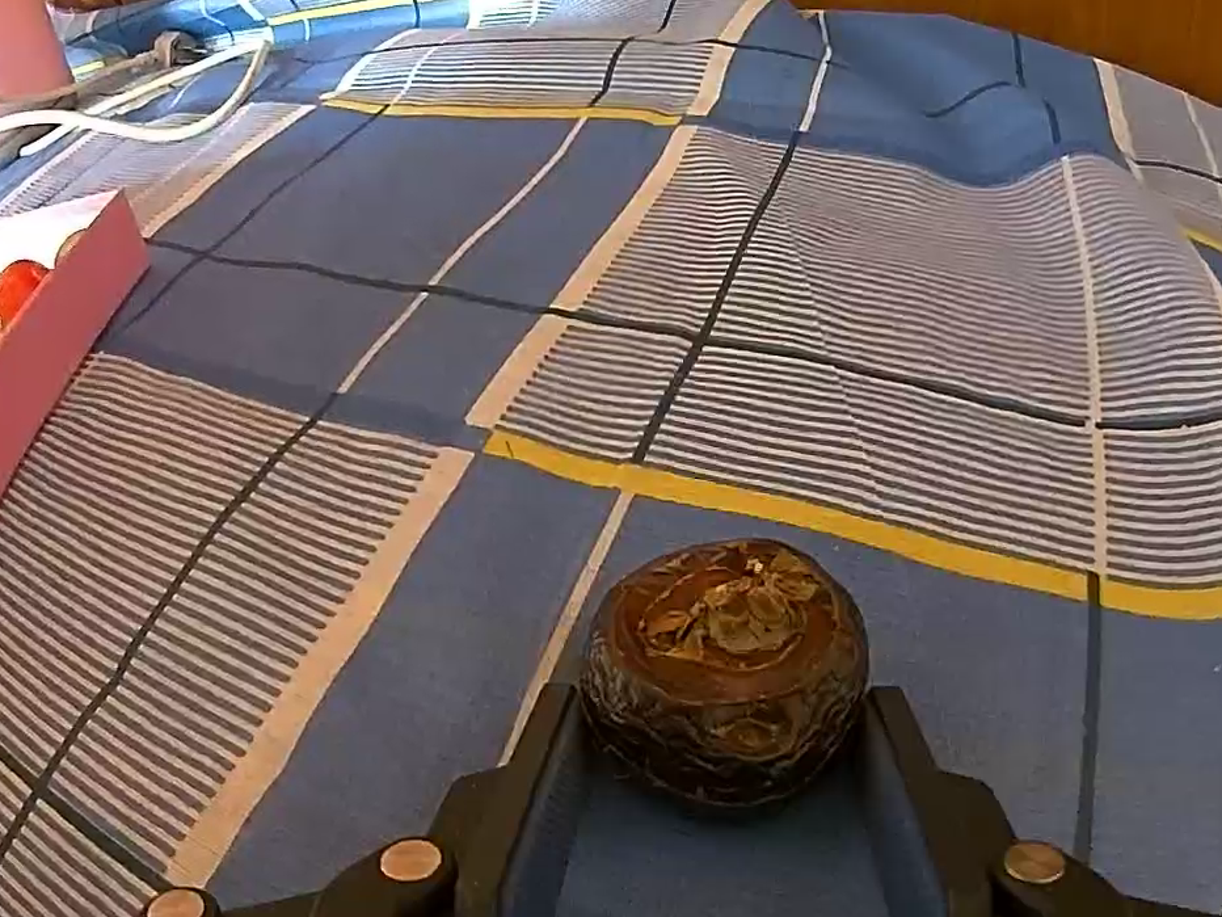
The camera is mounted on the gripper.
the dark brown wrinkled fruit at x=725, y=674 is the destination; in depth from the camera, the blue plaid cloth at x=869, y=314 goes closer
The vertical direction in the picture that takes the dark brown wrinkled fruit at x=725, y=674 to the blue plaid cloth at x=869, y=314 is up.
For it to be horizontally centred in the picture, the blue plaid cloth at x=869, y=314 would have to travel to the left.
